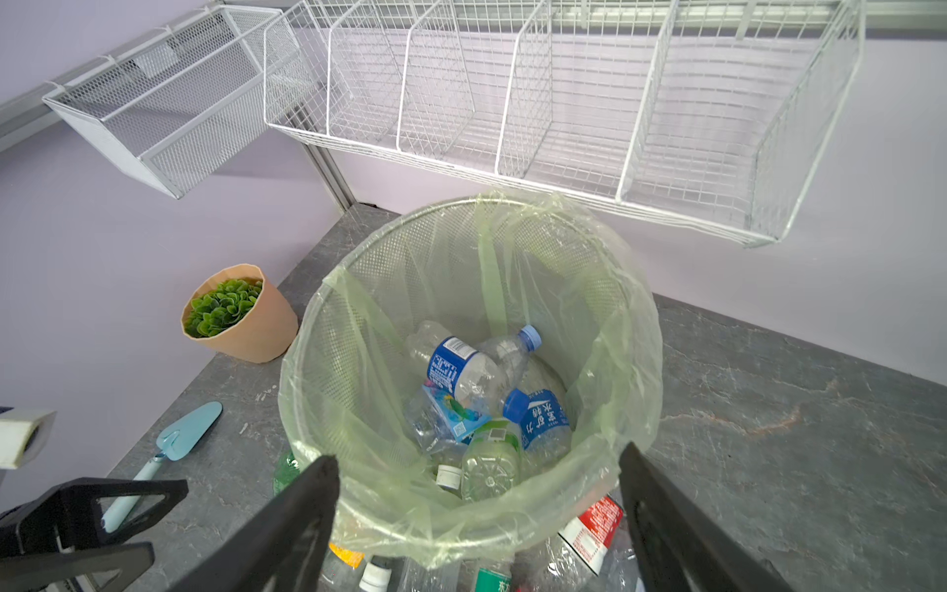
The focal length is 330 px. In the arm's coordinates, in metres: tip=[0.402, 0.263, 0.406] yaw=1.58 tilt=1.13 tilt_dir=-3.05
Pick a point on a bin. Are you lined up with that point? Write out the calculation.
Bin: at (461, 369)
Where the gripper would land if lowered straight down: (508, 513)
Error right in the image ~ -0.052 m
Error up in the image ~ 0.135 m
Image right, in the arm's axes = (cos(yaw), sin(yaw)) = (cos(1.58), sin(1.58)) = (-0.009, 1.000)
Image up, in the arm's axes = (-sin(yaw), cos(yaw)) = (-1.000, -0.009)
Move = error right * image right + error up * image up = -0.052 * (-0.009, 1.000) + 0.135 * (-1.000, -0.009) = (-0.135, -0.053) m
Goal = tip + move = (0.402, 0.263) + (-0.135, -0.053) = (0.267, 0.210) m
Length of the move = sqrt((-0.135)**2 + (-0.053)**2) = 0.145 m
Lined up (within 0.02 m)? 0.145 >= 0.02, so no
